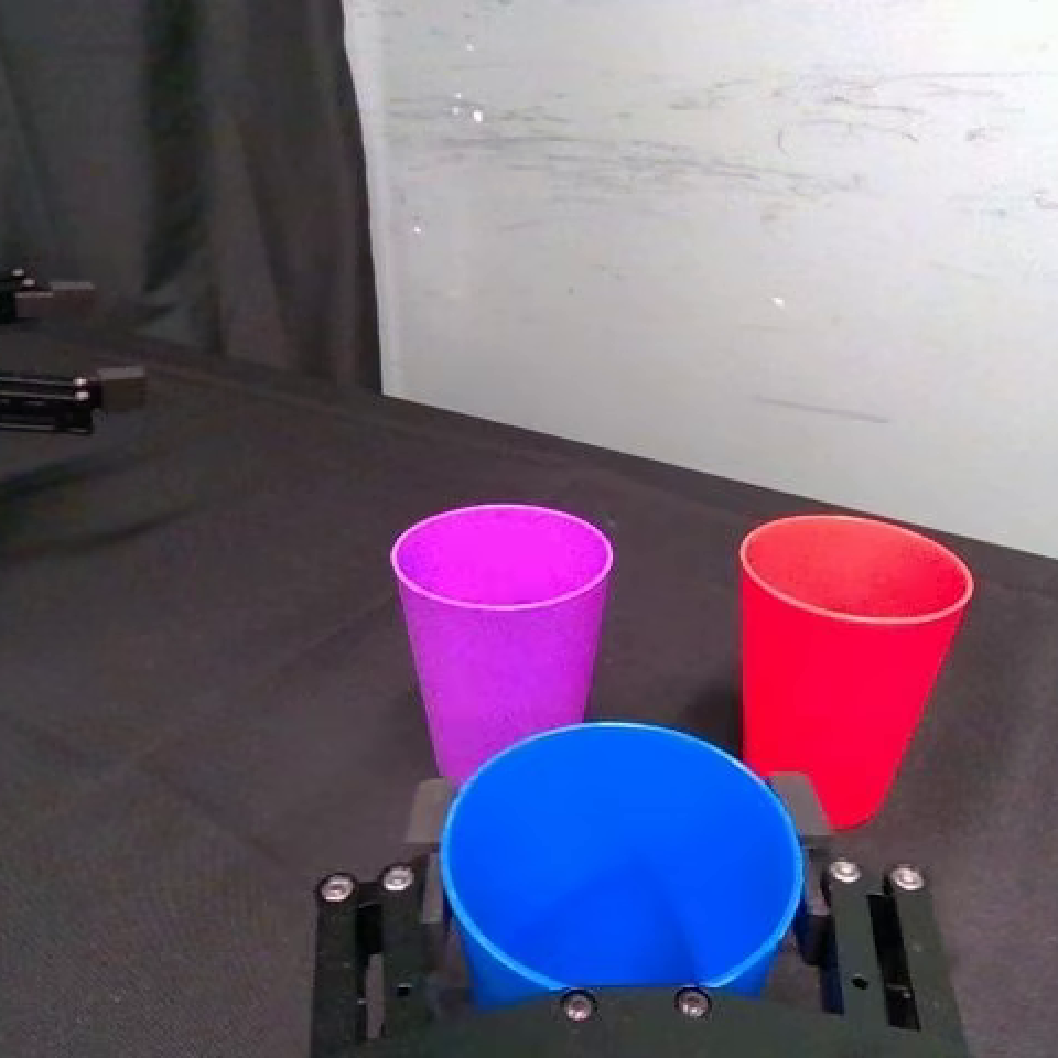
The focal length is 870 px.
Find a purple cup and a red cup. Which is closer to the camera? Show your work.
Purple cup: pixel (501, 583), depth ~ 28.7 cm
Red cup: pixel (849, 699), depth ~ 23.3 cm
Compare the depths: 23.3 < 28.7
Answer: red cup
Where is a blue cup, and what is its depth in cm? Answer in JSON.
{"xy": [616, 854], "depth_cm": 18.4}
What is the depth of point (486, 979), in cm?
14.7
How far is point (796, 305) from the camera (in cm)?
73.5
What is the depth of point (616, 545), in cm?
43.2
